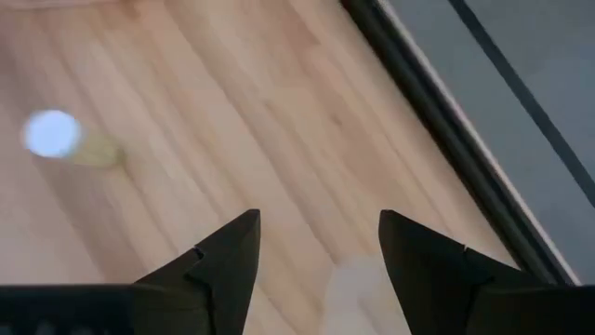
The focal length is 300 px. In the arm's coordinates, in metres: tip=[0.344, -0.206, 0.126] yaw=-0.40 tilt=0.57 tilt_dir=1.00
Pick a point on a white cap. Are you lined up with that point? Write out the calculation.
White cap: pixel (52, 130)
Going straight down, the gripper lands at: (290, 225)
Gap right in the picture: about -0.142 m
Gap up in the picture: about 0.050 m
Picture right, in the arm's axes = (cos(yaw), sin(yaw)) = (cos(-0.40), sin(-0.40)) = (0.921, -0.389)
Picture up, in the arm's axes = (-sin(yaw), cos(yaw)) = (0.389, 0.921)
Move = gap right * picture right + gap up * picture up = -0.142 * (0.921, -0.389) + 0.050 * (0.389, 0.921) = (-0.111, 0.101) m
Goal = tip + move = (0.344, -0.206) + (-0.111, 0.101) = (0.233, -0.105) m
Length of the move = sqrt((-0.111)^2 + 0.101^2) = 0.150 m
Lined up (within 0.02 m)? 0.150 >= 0.02, so no
